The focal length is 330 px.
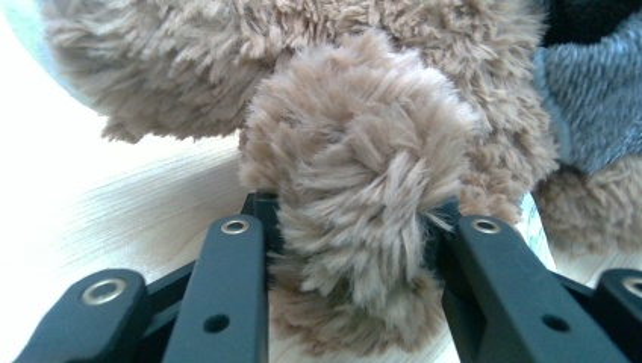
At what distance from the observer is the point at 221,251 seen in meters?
0.07

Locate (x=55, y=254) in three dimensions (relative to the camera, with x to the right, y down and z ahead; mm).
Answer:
(-108, 30, 132)

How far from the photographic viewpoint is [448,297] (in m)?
0.07

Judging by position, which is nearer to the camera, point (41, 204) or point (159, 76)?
point (159, 76)

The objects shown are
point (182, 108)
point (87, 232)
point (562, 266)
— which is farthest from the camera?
point (562, 266)

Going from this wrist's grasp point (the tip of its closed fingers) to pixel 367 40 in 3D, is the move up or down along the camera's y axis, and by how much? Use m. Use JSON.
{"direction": "up", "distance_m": 0.031}

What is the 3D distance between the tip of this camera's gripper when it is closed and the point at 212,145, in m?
0.10

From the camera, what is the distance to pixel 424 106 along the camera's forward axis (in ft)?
0.24

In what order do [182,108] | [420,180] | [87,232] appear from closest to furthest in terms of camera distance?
[420,180] < [182,108] < [87,232]

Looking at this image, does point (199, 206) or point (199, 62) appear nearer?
point (199, 62)

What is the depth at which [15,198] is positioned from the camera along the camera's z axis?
0.470ft

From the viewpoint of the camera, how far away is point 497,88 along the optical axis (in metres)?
0.10

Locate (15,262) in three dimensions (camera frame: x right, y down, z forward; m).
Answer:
(-0.120, 0.032, 0.128)

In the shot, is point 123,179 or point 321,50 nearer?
point 321,50

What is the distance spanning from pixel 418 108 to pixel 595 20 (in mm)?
129

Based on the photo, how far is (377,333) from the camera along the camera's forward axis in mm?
79

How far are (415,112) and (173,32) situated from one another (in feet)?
0.20

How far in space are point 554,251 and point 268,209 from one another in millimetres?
185

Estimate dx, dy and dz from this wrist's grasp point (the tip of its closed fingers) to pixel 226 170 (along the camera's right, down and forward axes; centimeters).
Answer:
(-5.6, -0.2, 6.9)

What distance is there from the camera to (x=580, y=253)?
0.19m

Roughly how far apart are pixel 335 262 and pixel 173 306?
34 mm

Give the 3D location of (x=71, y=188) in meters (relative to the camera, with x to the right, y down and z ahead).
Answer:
(-0.116, 0.003, 0.152)

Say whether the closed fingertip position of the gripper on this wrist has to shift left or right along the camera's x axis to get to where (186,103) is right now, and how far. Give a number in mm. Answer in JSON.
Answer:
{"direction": "left", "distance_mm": 42}

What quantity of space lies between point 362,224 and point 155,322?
0.04 metres

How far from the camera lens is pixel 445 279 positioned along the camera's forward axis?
0.08 m

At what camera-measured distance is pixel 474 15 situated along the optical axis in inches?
3.69

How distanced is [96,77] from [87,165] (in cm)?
9.9
